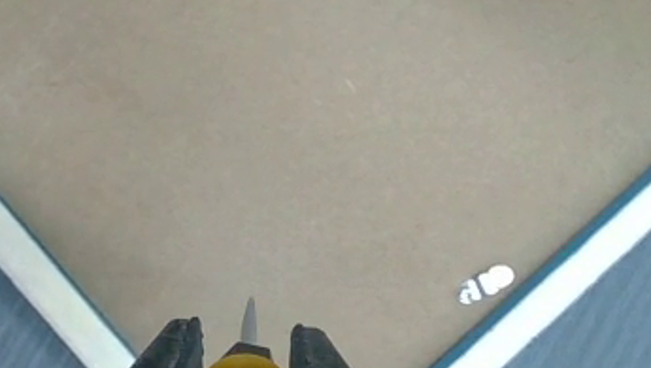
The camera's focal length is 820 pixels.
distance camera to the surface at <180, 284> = 299 mm
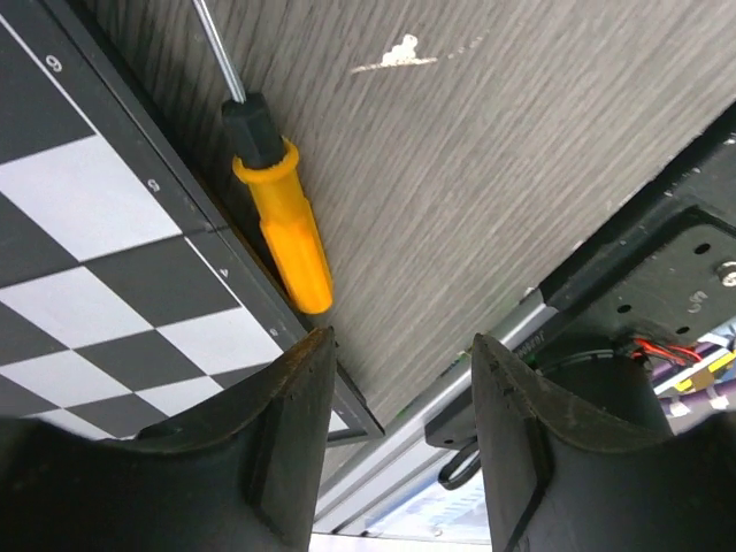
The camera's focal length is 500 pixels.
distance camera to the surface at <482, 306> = 219 mm
